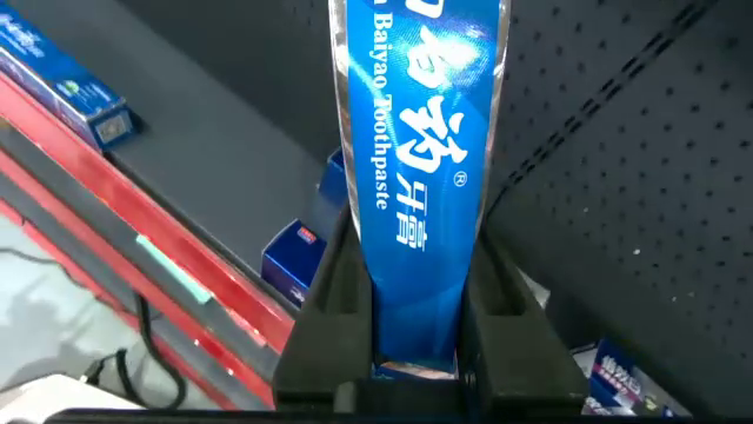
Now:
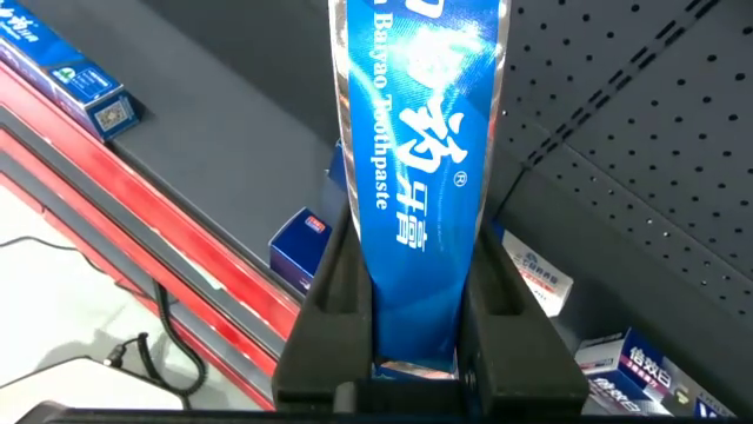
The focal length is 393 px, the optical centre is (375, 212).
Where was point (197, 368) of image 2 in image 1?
[176, 386]
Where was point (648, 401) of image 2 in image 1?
[619, 407]
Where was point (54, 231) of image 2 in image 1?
[33, 244]
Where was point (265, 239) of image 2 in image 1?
[258, 248]
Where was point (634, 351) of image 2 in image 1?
[606, 360]
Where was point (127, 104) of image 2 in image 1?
[127, 118]
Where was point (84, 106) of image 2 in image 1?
[86, 119]
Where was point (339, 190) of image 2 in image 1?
[330, 204]
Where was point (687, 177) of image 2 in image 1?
[653, 197]
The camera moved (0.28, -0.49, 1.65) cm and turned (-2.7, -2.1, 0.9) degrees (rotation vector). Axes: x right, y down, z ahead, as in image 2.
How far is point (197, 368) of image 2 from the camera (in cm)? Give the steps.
Match in image 1: (176, 386)
Lens distortion: small
Without the rotation = (176, 386) rotated by (2.7, 2.1, -0.9) degrees = (200, 364)
Parallax in y = 364 - 368 = -4 px, too small to triangulate
Depth by eye ≈ 101.8 cm
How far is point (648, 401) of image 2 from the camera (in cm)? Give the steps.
Match in image 1: (619, 407)
Lens distortion: small
Without the rotation = (619, 407) rotated by (2.7, 2.1, -0.9) degrees = (637, 385)
Parallax in y = 385 - 401 = -16 px
Pixels from centre = 385 - 212 = 173 px
Depth = (focal length · move down - pixels from centre · move ahead) / parallax = (393 · (-0.49) - 173 · 1.65) / (-16) = (-192.57 - 285.45) / (-16) = -478.02 / (-16) = 29.9 cm
